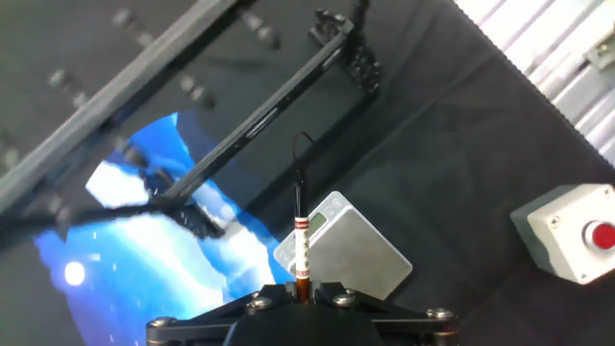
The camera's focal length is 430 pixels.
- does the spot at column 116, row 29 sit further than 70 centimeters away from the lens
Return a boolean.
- false
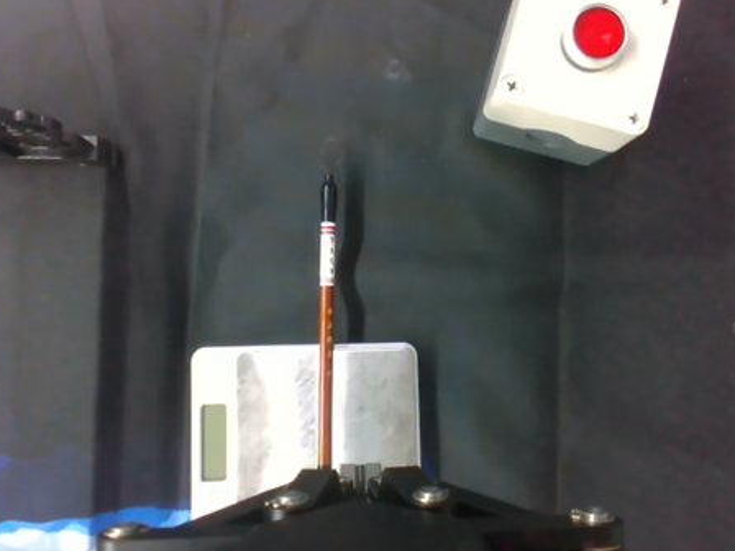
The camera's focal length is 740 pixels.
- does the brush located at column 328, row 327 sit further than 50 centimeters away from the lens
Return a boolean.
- false
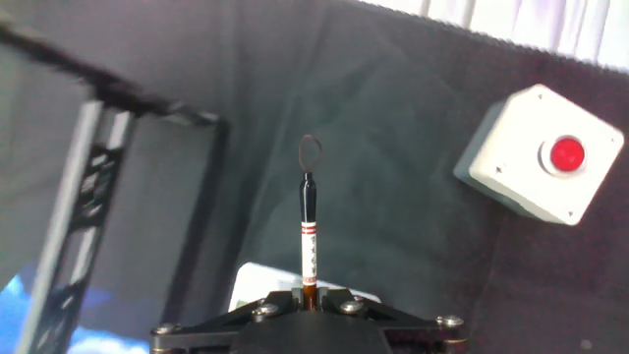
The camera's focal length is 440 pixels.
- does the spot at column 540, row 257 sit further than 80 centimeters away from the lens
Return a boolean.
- false
